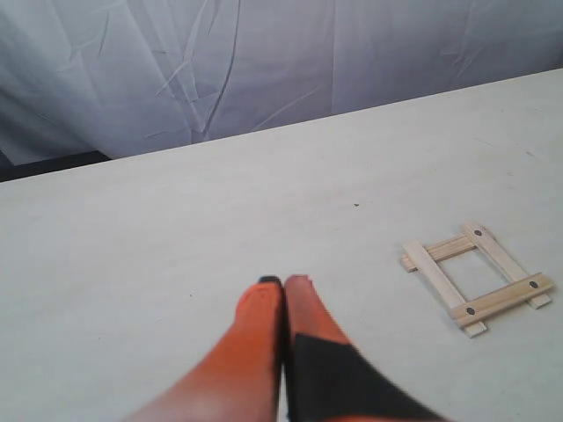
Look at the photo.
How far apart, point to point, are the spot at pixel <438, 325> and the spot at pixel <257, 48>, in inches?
Approx. 20.2 inches
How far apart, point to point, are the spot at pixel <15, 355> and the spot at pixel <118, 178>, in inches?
Approx. 9.9 inches
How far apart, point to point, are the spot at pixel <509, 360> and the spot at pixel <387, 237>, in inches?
Approx. 6.5 inches
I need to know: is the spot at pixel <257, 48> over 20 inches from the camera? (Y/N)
Y
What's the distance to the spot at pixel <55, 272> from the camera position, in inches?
Approx. 18.5 inches
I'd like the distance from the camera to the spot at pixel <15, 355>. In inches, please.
Approx. 15.8 inches
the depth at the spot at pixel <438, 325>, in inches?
Approx. 16.3 inches
